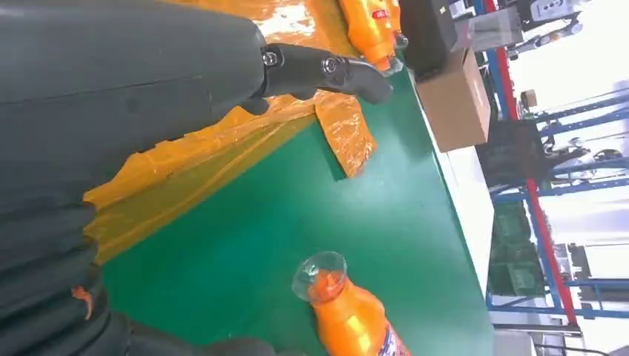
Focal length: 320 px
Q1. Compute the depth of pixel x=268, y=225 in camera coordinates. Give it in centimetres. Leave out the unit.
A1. 32.9

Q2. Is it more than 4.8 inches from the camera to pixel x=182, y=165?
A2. Yes

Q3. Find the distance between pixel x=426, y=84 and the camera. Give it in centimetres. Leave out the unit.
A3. 78.9

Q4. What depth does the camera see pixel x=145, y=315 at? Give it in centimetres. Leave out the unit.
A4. 22.0

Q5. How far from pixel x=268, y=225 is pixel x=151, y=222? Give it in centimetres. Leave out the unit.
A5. 11.9

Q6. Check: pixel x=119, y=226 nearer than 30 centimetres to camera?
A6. Yes

